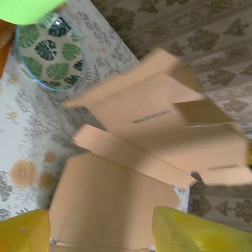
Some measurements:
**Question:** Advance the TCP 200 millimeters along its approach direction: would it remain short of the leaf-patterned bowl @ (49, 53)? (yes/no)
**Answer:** yes

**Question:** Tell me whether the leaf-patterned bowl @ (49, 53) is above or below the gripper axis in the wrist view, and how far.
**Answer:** You need 18 millimeters up.

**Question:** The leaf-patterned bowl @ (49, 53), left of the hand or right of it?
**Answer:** The leaf-patterned bowl @ (49, 53)? left.

